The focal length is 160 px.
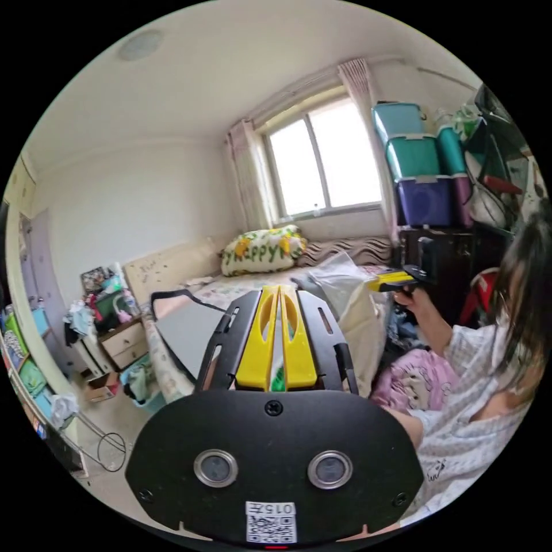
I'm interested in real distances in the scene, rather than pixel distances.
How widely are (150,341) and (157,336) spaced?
0.070 m

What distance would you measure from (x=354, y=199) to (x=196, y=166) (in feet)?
8.015

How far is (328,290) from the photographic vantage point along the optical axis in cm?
74.4

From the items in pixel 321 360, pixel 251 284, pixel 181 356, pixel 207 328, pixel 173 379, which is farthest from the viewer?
pixel 251 284

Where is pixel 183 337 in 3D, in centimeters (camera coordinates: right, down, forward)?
(-59.5, 34.4, 86.7)

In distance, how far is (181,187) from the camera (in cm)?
193.7

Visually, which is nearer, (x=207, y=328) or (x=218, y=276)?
(x=207, y=328)

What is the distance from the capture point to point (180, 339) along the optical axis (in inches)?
33.25

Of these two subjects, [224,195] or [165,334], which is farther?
[224,195]

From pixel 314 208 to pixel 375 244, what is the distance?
3.293 ft

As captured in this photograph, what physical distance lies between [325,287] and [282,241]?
1.015 metres

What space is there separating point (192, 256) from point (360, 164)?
2489 millimetres

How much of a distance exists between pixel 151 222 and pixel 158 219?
0.107 metres

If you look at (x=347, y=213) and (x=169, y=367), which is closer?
(x=169, y=367)

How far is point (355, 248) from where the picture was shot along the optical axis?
1435 millimetres

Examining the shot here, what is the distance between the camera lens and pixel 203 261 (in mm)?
2234

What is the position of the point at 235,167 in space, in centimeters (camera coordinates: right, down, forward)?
(-69.6, -183.2, 215.6)

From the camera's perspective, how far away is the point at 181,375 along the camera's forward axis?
0.581 meters

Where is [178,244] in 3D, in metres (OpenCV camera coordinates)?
(-1.432, -0.535, 2.013)

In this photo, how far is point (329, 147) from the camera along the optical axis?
153.4cm

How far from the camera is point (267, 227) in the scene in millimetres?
2225

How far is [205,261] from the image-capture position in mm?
2258

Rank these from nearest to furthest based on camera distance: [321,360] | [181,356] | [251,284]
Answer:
[321,360], [181,356], [251,284]
